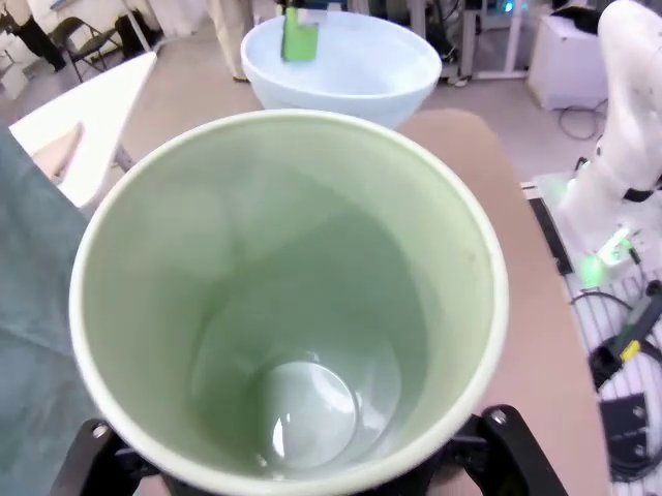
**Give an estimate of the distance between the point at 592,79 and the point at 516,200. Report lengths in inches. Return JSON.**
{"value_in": 70.4}

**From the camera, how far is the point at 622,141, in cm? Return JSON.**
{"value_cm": 37.0}

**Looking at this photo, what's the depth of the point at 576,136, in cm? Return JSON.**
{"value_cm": 158.7}

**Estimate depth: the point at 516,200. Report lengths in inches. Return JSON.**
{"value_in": 17.8}

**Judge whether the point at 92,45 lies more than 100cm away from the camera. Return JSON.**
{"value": true}

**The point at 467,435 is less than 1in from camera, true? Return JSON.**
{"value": false}

